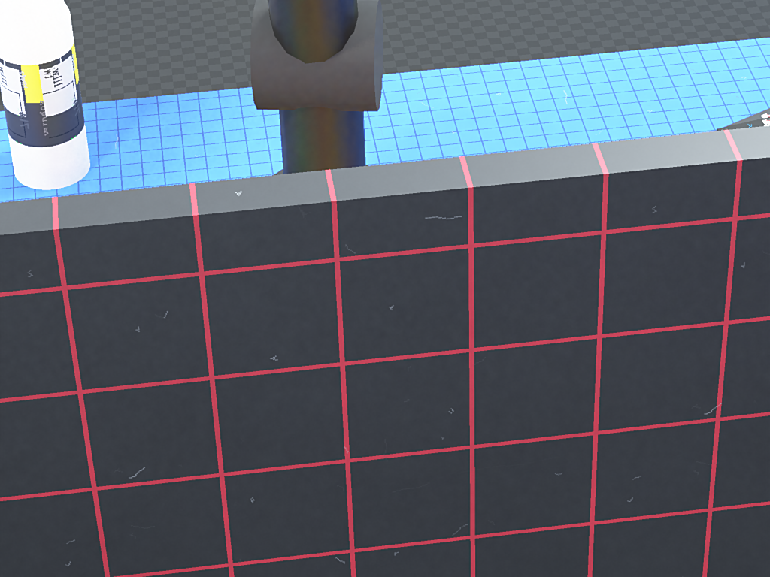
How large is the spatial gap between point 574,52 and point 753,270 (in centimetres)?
279.3

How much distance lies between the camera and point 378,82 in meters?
1.579

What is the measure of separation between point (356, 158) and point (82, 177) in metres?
0.255

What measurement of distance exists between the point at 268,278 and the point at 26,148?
940mm

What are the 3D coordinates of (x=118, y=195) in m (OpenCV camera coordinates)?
(-0.096, -0.034, 0.800)

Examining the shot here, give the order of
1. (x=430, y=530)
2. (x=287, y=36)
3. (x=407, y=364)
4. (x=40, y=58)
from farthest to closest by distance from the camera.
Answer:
(x=40, y=58) > (x=287, y=36) > (x=430, y=530) > (x=407, y=364)

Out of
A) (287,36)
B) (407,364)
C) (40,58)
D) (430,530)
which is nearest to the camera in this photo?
(407,364)

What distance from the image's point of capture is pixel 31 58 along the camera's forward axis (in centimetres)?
166.1

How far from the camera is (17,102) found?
5.541 feet

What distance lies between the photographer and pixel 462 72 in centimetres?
185.2

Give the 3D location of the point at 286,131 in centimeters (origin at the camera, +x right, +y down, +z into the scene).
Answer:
(-7.1, -11.4, 159.8)

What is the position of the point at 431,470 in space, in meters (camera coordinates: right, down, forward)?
(0.018, 0.072, 0.879)

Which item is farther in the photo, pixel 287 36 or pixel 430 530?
pixel 287 36

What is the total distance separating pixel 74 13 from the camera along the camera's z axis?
3.744 meters

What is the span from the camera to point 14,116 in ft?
5.577

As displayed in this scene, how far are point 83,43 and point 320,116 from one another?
2.157m

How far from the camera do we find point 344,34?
1.530 m

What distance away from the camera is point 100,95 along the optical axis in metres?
3.538

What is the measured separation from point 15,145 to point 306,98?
0.929 ft

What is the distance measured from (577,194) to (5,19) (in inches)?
36.62

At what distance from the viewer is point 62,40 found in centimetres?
166.7

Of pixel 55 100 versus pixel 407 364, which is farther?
pixel 55 100

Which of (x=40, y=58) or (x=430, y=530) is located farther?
(x=40, y=58)
